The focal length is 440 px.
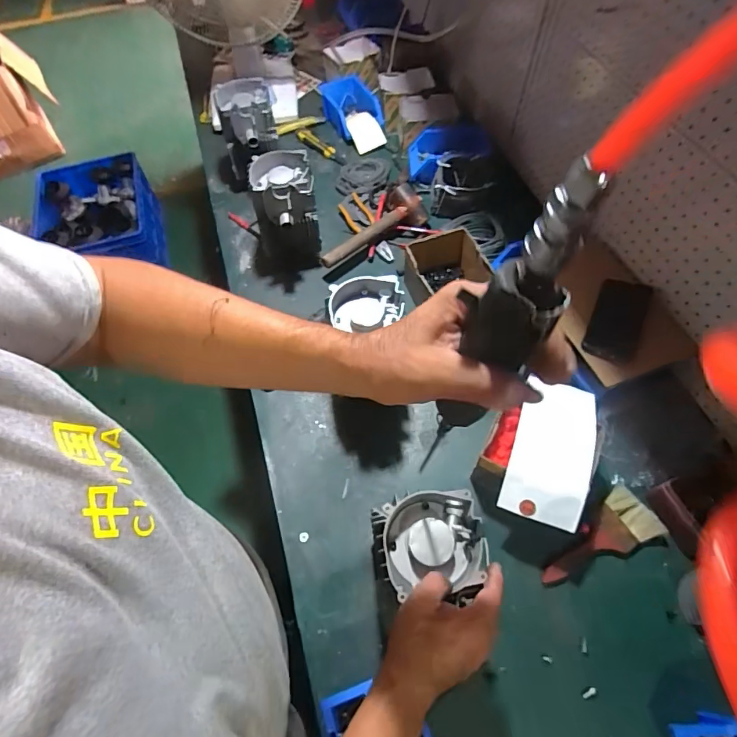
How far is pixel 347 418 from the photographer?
0.78 m

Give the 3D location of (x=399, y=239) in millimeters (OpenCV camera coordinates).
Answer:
(71, -292, 1003)

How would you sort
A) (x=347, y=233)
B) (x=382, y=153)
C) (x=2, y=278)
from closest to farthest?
(x=2, y=278) → (x=347, y=233) → (x=382, y=153)

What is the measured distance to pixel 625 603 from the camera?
24.85 inches

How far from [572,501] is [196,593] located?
520 millimetres

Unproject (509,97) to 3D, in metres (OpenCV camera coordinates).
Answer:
(0.339, -0.650, 1.072)

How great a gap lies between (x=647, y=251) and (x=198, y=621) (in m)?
0.88

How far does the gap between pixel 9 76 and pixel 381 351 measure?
2.71m

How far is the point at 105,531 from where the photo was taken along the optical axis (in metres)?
0.21

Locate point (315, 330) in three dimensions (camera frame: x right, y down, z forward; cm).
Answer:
(-3.8, -2.8, 31.8)

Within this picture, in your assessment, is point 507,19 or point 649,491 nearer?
point 649,491

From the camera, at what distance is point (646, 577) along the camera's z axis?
0.65 metres

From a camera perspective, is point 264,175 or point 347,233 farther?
point 347,233

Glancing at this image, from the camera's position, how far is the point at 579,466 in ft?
2.06

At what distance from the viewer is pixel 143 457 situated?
27.1 cm

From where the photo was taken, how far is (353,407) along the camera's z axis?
793mm

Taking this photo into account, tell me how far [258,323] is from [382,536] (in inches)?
11.62

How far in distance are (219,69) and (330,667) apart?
5.223 ft

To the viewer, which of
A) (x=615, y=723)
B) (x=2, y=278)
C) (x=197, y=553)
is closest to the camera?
(x=2, y=278)

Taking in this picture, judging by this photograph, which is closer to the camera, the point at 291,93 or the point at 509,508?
the point at 509,508

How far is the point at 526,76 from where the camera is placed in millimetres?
1006

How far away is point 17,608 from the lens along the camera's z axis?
0.16 m

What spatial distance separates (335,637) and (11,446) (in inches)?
22.14
